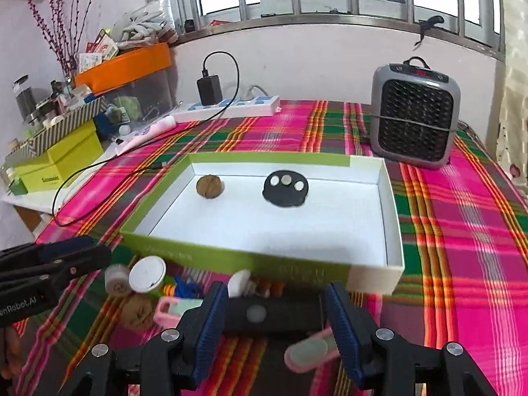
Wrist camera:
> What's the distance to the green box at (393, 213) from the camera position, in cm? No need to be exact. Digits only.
19
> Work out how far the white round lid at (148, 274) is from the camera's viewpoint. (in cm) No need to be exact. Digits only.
17
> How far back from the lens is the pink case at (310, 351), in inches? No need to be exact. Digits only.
5
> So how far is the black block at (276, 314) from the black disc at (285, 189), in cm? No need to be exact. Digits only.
14
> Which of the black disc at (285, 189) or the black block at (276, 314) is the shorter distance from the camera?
black block
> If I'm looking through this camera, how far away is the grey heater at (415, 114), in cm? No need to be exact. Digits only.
24
